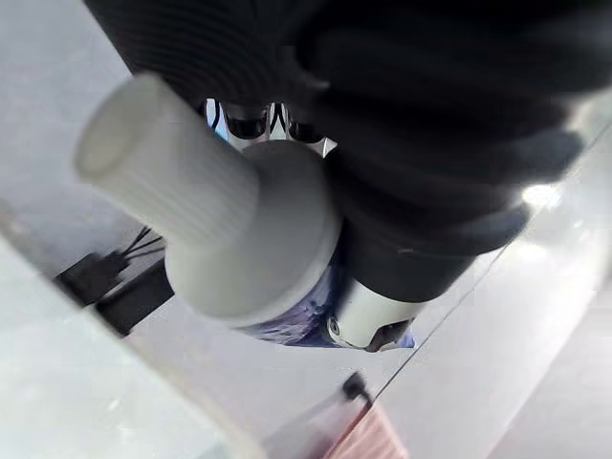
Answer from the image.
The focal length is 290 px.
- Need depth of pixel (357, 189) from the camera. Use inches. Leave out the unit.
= 2.8
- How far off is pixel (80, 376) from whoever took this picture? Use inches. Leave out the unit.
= 11.2
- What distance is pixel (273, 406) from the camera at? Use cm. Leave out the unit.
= 56.4
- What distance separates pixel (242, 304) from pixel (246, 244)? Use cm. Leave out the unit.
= 1.7
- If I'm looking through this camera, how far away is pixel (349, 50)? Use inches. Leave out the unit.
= 2.0
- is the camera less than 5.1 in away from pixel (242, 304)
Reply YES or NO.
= YES
